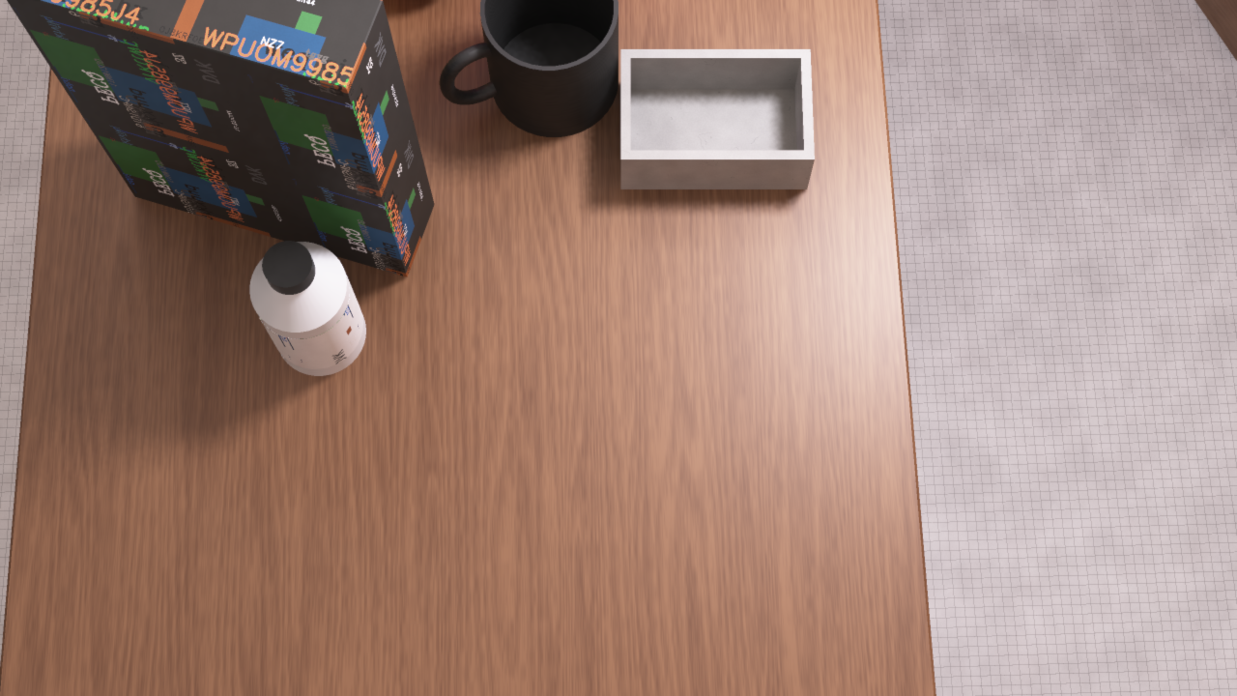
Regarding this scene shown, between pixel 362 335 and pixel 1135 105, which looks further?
pixel 1135 105

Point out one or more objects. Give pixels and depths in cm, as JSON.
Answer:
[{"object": "tray", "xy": [716, 119], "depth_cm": 122.6}]

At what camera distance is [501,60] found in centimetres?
114.5

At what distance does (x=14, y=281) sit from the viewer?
2125 mm

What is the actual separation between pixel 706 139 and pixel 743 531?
0.903ft

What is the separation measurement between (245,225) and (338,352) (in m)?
0.12

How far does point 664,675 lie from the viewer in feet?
3.63

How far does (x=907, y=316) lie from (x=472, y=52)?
1067 mm

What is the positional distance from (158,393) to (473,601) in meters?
0.25

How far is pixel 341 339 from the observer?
1.13 metres

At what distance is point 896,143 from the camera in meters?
2.18

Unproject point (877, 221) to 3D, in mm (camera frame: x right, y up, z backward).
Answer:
(177, 86, -1205)

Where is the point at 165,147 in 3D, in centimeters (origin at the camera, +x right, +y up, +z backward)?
(-28.1, 12.4, -109.9)

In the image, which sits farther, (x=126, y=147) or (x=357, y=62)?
(x=126, y=147)

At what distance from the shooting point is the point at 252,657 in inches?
43.77

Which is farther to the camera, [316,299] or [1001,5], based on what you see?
[1001,5]

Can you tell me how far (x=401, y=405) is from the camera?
1164 millimetres

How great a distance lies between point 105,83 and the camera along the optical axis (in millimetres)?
1029
